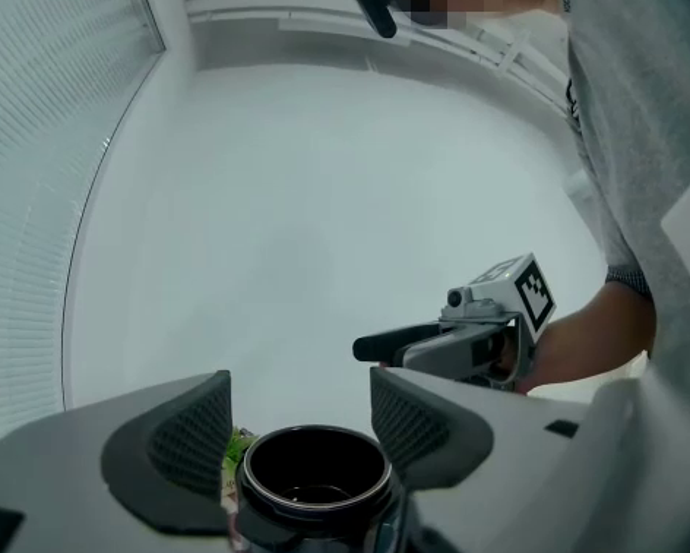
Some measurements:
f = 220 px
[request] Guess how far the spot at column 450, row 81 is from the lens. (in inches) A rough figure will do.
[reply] 50 inches.
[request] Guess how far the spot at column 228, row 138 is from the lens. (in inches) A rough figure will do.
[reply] 31 inches.
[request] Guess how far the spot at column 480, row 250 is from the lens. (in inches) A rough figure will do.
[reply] 38 inches.
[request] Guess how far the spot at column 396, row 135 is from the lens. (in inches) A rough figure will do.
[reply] 39 inches.
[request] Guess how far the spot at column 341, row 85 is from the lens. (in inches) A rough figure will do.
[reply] 39 inches.
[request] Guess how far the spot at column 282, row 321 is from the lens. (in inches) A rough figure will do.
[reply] 28 inches.
